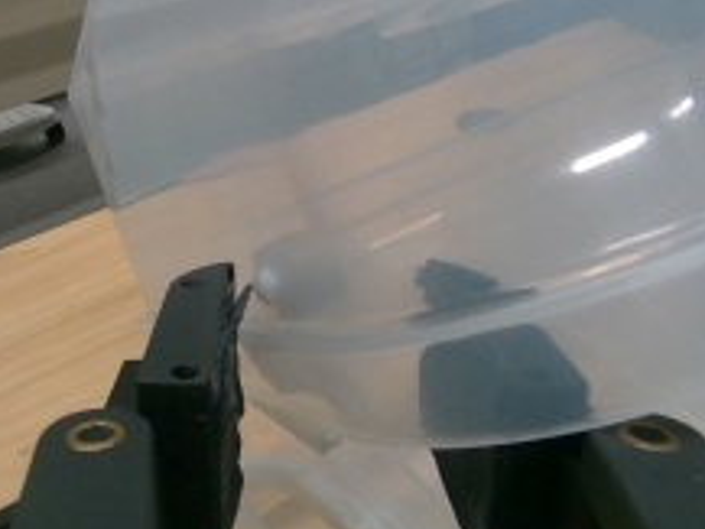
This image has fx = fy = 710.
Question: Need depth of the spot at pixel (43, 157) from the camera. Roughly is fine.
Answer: Its depth is about 178 cm.

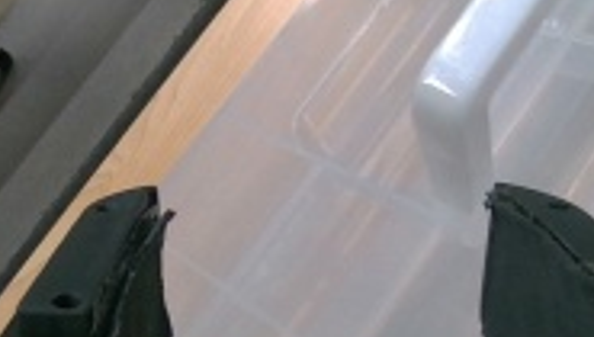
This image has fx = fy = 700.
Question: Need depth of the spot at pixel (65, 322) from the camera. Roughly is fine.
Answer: Its depth is about 7 cm.

